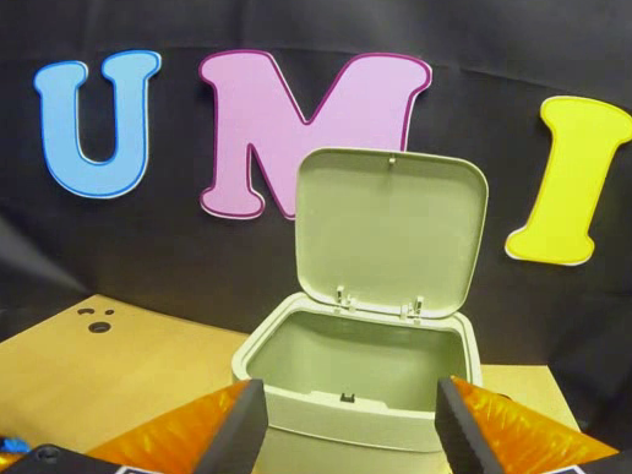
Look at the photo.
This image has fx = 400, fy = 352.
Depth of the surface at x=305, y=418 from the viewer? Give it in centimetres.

Roughly 25.4 centimetres

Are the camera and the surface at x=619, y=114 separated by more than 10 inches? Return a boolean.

True

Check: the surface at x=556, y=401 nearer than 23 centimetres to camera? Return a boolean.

False

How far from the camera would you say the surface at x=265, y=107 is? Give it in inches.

Roughly 20.8 inches

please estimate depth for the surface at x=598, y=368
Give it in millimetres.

Roughly 559 millimetres

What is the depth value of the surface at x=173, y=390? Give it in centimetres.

Roughly 59.9 centimetres

